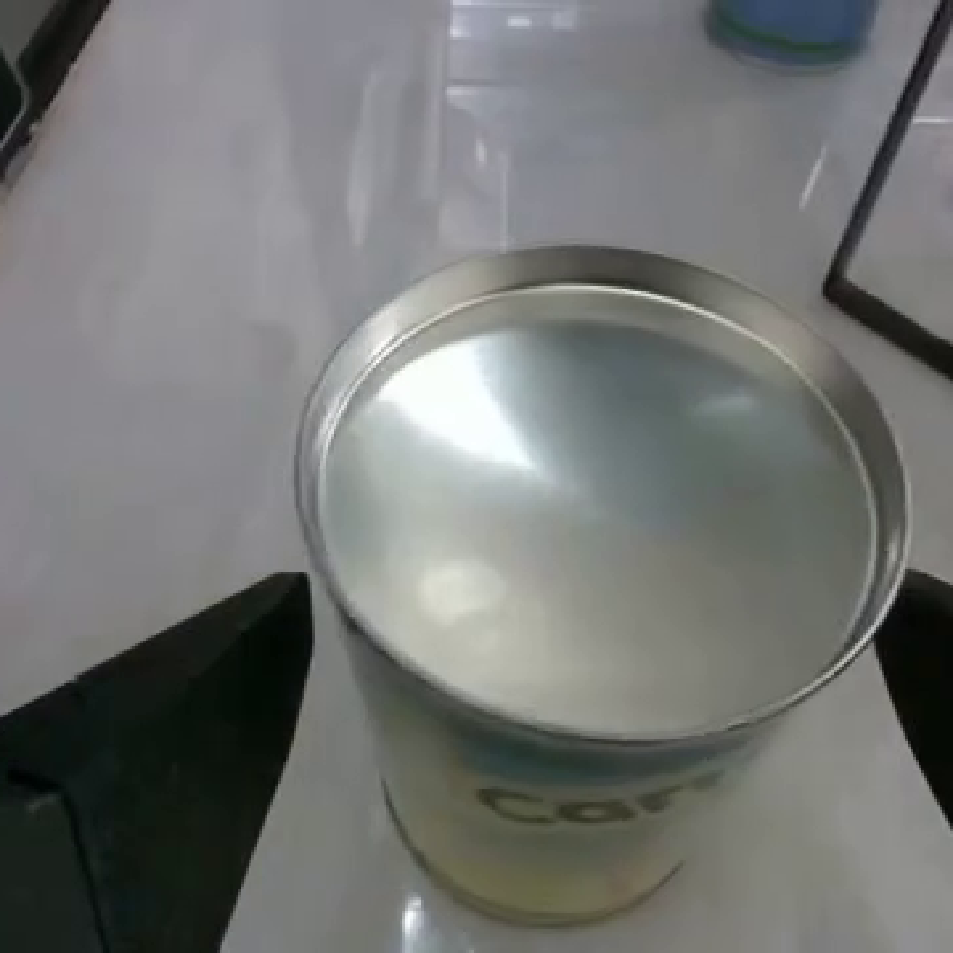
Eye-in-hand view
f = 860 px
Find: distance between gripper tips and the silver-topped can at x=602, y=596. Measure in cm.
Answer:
1.1
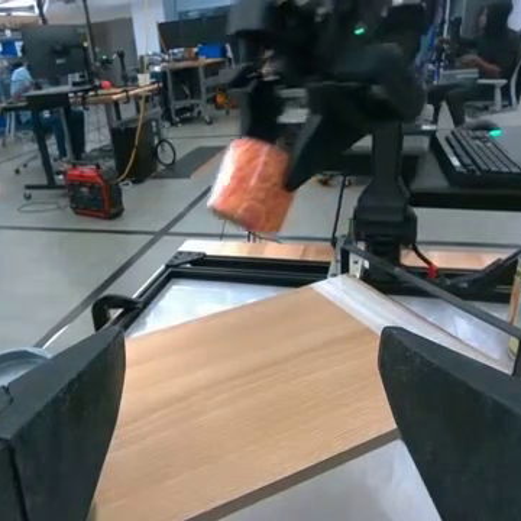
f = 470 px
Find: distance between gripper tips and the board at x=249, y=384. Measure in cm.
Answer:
25.6
